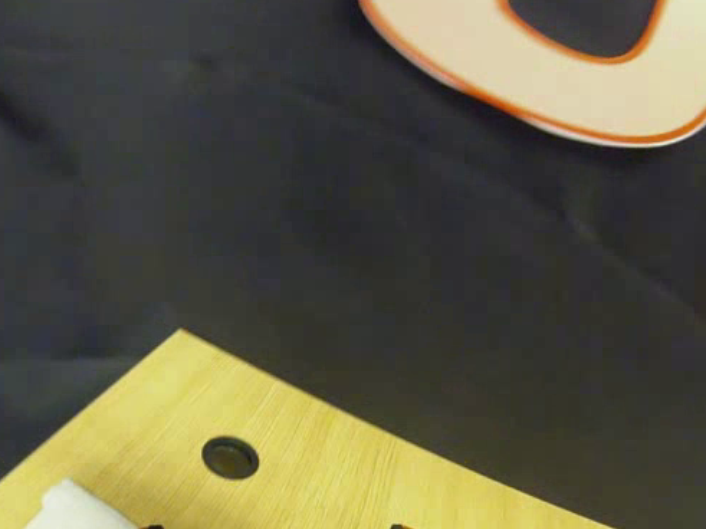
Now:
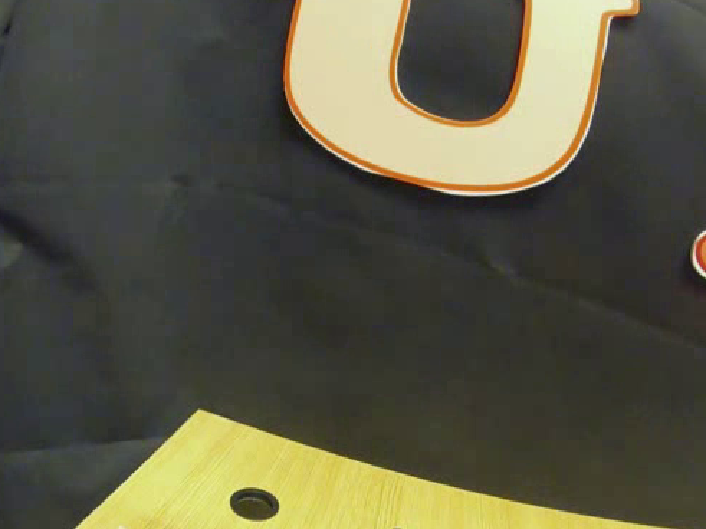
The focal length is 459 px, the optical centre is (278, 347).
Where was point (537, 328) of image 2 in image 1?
[590, 303]
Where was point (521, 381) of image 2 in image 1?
[559, 352]
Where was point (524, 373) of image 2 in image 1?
[564, 344]
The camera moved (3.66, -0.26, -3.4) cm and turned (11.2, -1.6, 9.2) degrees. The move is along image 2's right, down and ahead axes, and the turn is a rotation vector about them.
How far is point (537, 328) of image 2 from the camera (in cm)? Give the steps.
In image 1: (590, 303)
Lens distortion: too large to triangulate
Depth ≈ 33.2 cm
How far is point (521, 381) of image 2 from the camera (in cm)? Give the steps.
In image 1: (559, 352)
Lens distortion: too large to triangulate
Depth ≈ 35.7 cm
